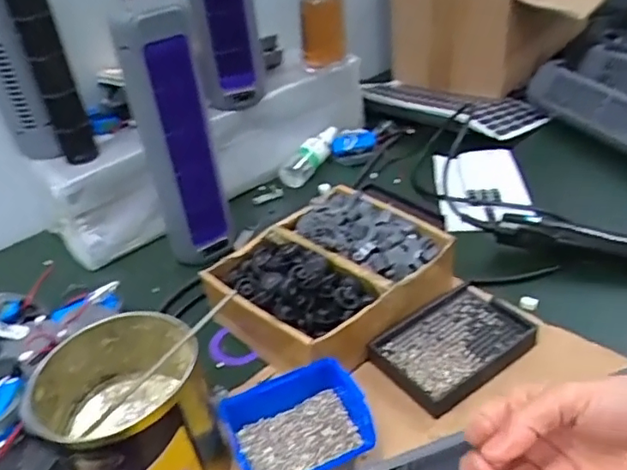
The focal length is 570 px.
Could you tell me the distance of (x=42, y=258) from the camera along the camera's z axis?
2.644ft

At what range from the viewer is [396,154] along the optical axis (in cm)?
92.4

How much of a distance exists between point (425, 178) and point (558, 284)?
0.850 feet

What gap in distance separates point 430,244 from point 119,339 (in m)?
0.317

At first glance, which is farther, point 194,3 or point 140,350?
point 194,3

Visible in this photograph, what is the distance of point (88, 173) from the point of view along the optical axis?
2.245 ft

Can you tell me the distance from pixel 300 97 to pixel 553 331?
52.5 cm

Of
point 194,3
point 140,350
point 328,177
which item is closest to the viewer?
point 140,350

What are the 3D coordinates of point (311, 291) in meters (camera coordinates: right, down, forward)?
(-0.002, 0.053, 0.537)

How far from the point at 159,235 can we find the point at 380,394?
14.14 inches

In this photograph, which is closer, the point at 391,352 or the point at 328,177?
the point at 391,352

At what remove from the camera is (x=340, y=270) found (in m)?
0.566

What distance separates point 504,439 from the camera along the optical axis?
321mm

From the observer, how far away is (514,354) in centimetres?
53.3

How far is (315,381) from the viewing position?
1.620 ft

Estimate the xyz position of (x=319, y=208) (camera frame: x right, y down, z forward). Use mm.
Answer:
(7, -30, 656)

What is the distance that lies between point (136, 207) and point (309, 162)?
275 millimetres

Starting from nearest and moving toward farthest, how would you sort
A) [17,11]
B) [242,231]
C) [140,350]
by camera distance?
[140,350]
[17,11]
[242,231]

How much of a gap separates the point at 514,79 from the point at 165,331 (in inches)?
57.78

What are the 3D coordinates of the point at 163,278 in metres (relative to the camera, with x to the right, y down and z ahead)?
(-0.194, 0.056, 0.731)

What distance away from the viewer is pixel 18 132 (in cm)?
71.1

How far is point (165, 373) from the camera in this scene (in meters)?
0.488

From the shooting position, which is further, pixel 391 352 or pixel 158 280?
pixel 158 280
